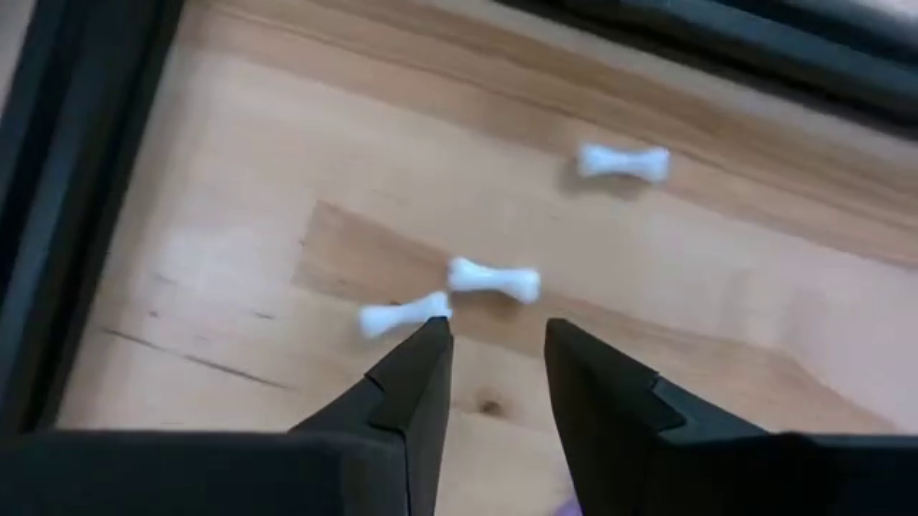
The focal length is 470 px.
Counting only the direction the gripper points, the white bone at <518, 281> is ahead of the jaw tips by 2.1 centimeters.
